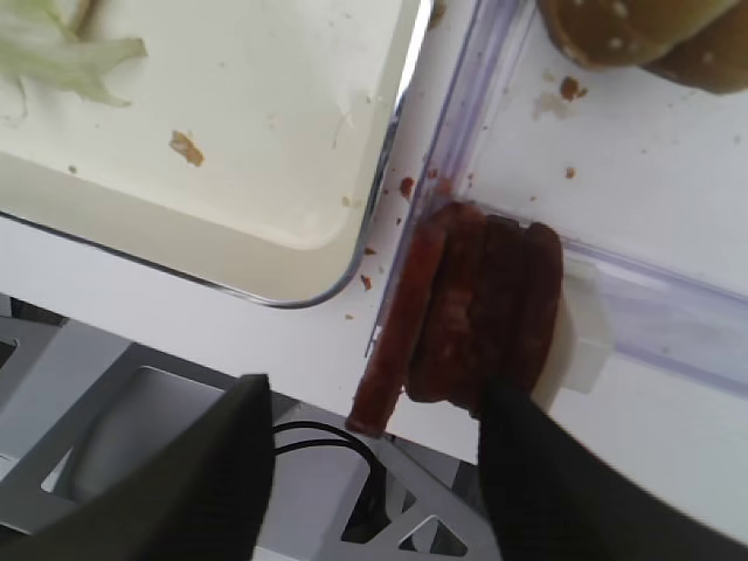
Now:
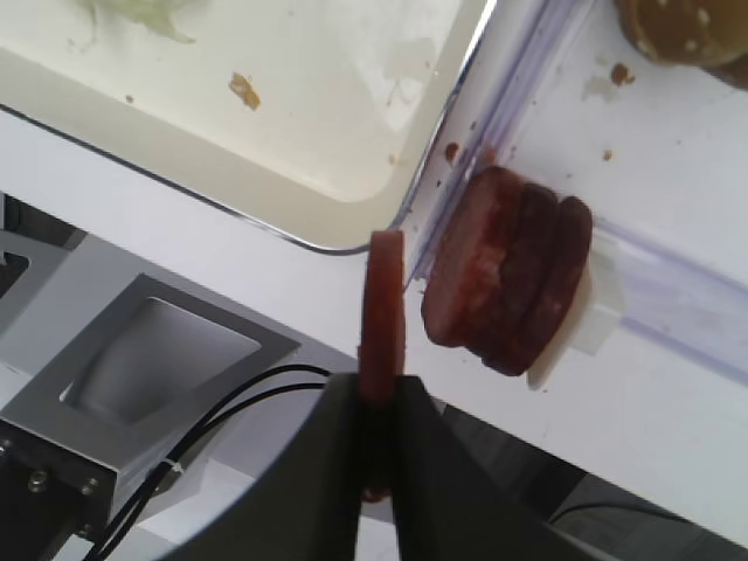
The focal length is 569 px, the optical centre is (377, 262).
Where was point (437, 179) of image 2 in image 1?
[397, 216]
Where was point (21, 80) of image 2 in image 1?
out of view
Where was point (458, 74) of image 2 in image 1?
[394, 105]
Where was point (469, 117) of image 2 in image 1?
[421, 149]
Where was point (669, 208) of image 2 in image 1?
[645, 222]
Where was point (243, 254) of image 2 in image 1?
[209, 316]
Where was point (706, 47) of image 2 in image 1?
[632, 42]
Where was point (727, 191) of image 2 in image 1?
[704, 196]
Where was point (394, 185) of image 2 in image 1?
[352, 228]
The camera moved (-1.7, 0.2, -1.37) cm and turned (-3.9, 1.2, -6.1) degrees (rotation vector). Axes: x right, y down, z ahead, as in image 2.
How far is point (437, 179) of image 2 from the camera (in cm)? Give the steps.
In image 1: (397, 216)
Lens distortion: small
Without the rotation = (397, 216) rotated by (3.9, -1.2, 6.1) degrees = (392, 179)
Disparity in x = 392 - 437 = -45 px
Pixels from centre = 392 - 377 = 15 px
Depth = (focal length * move right - pixels from centre * move ahead) / disparity = (569 * (-1.7) - 15 * (-1.37)) / (-45) = (-967.3 - (-20.55)) / (-45) = -946.75 / (-45) = 21.0 cm
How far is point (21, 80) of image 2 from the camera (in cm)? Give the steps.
In image 1: out of view, so can't triangulate
Depth by eye ≈ 21.7 cm
